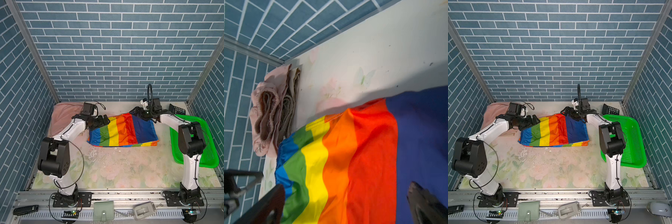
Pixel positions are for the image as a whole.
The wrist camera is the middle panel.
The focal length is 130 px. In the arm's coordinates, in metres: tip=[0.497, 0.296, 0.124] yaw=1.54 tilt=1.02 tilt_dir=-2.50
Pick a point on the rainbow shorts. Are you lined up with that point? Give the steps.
Rainbow shorts: at (355, 155)
Where the gripper would land if lowered straight down: (394, 174)
Gap right in the image ≈ -0.050 m
Gap up in the image ≈ 0.020 m
Image right, in the arm's axes = (cos(yaw), sin(yaw)) = (cos(1.54), sin(1.54)) = (0.031, 1.000)
Image up, in the arm's axes = (-sin(yaw), cos(yaw)) = (-1.000, 0.031)
Move = gap right · image right + gap up · image up = -0.050 · (0.031, 1.000) + 0.020 · (-1.000, 0.031) = (-0.022, -0.049) m
Goal = tip + move = (0.497, 0.296) + (-0.022, -0.049) = (0.475, 0.247) m
Length of the move = √((-0.022)² + (-0.049)²) = 0.054 m
Lined up (within 0.02 m)? 0.054 ≥ 0.02, so no
